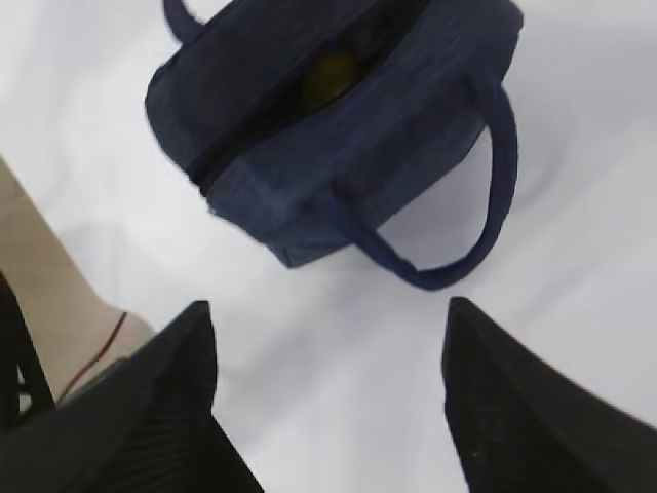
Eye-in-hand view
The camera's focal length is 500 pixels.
**Does the ray from the fingers go within 3 cm of the bag @ (293, 163)? Reply YES or NO.**
YES

**How far must the end effector travel sideways and vertically to aim directly at the looped navy handle @ (491, 98)?**
Shift it 9.5 cm right and 2.3 cm up.

**How far in the gripper's pointing direction does the looped navy handle @ (491, 98) lie beyond the fingertips?**
18.2 cm in the pointing direction.

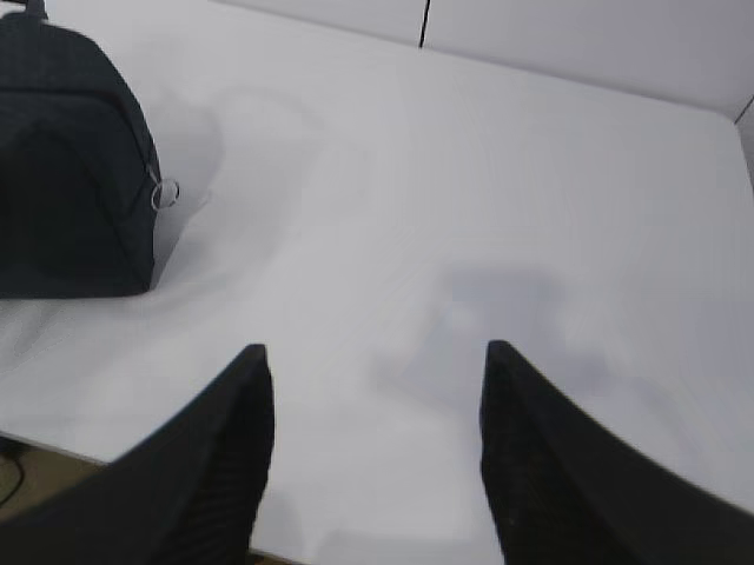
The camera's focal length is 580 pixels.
**How far in the gripper's pointing direction does the bag @ (79, 165) lie beyond the fingertips?**
27.3 cm in the pointing direction.

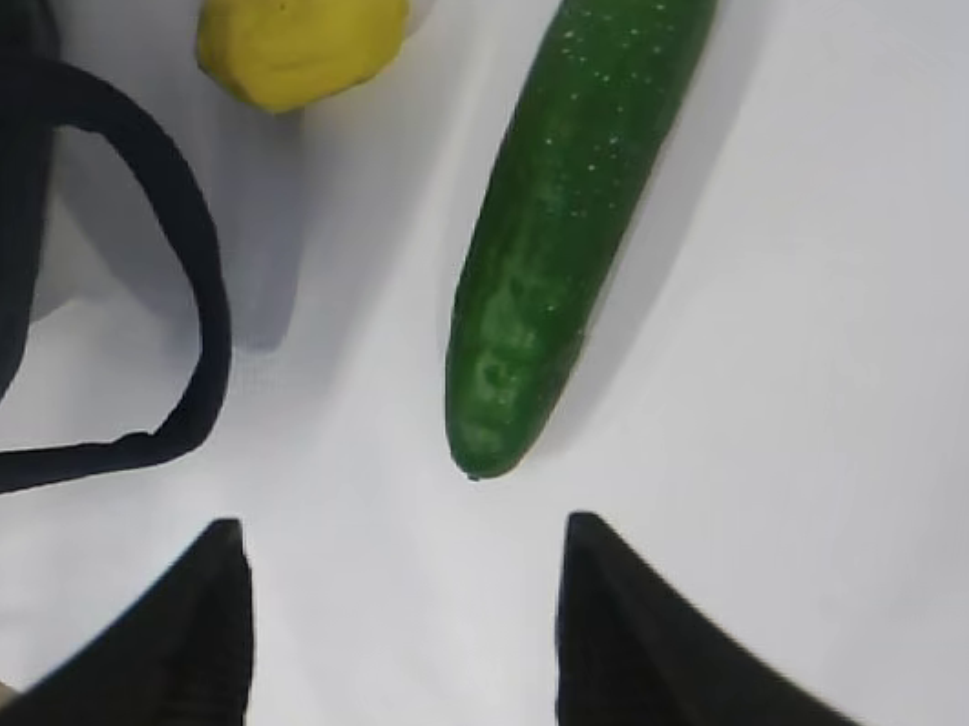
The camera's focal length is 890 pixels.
**How far in the gripper's pointing direction does the lemon @ (285, 48) lie beyond the fingertips?**
17.3 cm in the pointing direction.

